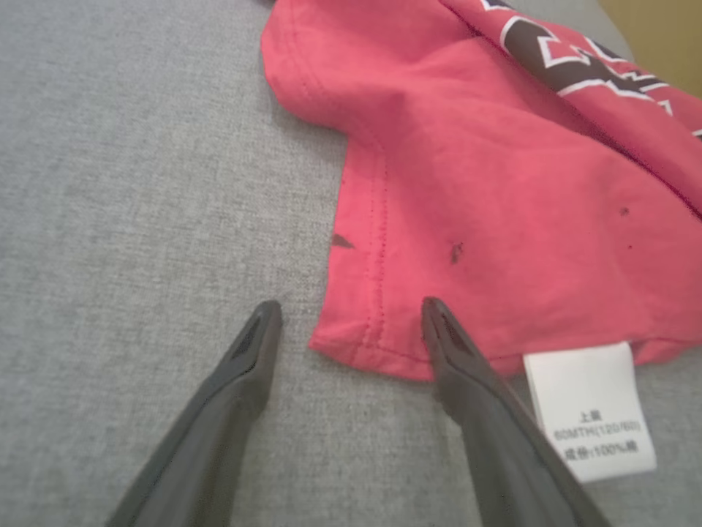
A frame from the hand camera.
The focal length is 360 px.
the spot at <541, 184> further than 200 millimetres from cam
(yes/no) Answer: No.
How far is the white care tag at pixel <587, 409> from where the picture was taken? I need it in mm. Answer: 89 millimetres.
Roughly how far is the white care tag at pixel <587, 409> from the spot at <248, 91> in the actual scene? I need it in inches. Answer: 6.2 inches.
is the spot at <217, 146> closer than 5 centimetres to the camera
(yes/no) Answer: No.
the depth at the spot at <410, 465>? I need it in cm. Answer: 8.6 centimetres.
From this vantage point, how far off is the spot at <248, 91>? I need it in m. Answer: 0.145 metres.
